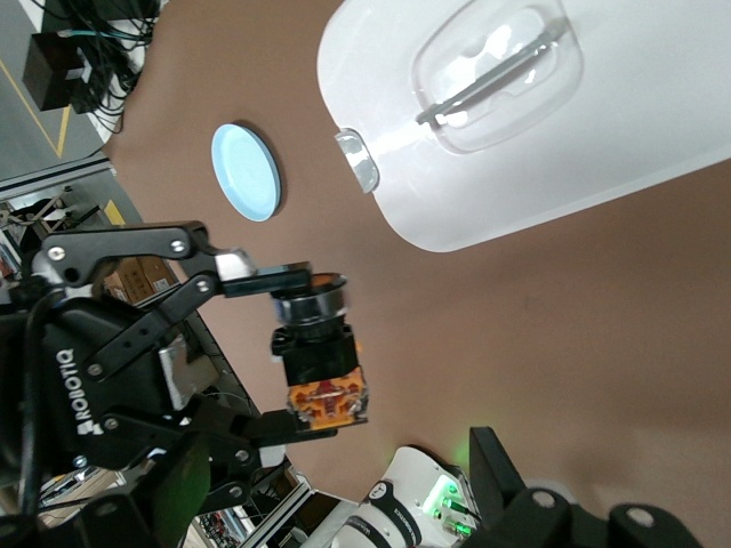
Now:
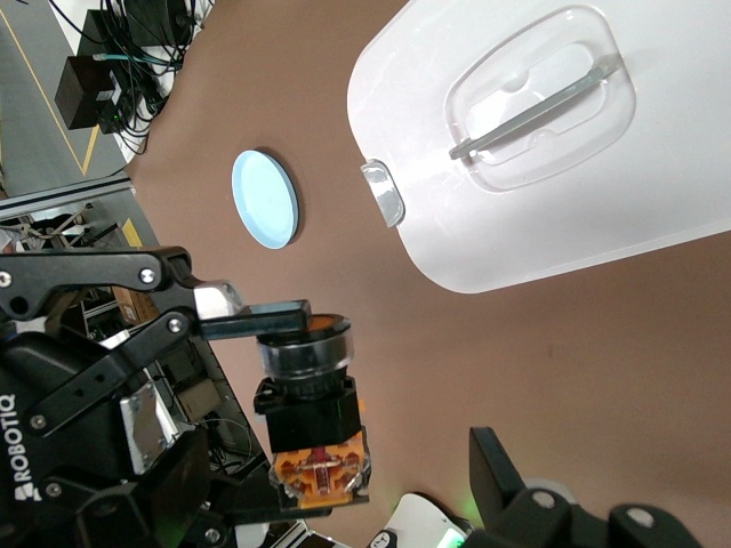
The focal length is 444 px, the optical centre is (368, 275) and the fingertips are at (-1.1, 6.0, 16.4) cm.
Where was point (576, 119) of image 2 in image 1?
[531, 81]
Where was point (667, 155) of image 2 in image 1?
[615, 111]
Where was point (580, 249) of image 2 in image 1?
[546, 202]
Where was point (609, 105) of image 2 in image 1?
[560, 67]
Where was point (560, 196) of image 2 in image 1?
[521, 155]
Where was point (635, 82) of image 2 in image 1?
[582, 44]
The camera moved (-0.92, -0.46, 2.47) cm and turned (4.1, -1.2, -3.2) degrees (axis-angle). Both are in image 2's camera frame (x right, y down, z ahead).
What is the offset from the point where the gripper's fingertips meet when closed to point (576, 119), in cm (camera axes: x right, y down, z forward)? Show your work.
In image 1: (531, 81)
Lens distortion: small
With the camera's turn undone = (531, 81) rotated by (-4.1, 1.2, 3.2) degrees = (547, 126)
Disparity in x = 547 - 576 = -29 px
Pixels from centre = 547 - 368 = 179 px
Depth = (focal length · move right - pixels from centre · move ahead) / disparity = (444 · (-0.92) - 179 · 2.47) / (-29) = (-408.48 - 442.13) / (-29) = -850.61 / (-29) = 29.3 cm
Right of the camera ≈ 13.9 cm
Down from the camera ≈ -10.5 cm
From the fingertips = (right, down, depth) - fingertips = (13.9, -10.5, 29.3) - (-1.1, 6.0, 16.4) = (15.0, -16.5, 12.9) cm
Between the fingers? no
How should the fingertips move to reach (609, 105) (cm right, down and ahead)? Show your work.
In image 1: (560, 67)
Lens distortion: small
With the camera's turn undone = (560, 67) rotated by (-4.1, 1.2, 3.2) degrees = (576, 114)
Disparity in x = 576 - 609 = -33 px
Pixels from centre = 576 - 368 = 208 px
Depth = (focal length · move right - pixels from centre · move ahead) / disparity = (444 · (-0.92) - 208 · 2.47) / (-33) = (-408.48 - 513.76) / (-33) = -922.24 / (-33) = 27.9 cm
Right of the camera ≈ 15.4 cm
Down from the camera ≈ -10.8 cm
From the fingertips = (right, down, depth) - fingertips = (15.4, -10.8, 27.9) - (-1.1, 6.0, 16.4) = (16.5, -16.8, 11.5) cm
Between the fingers? no
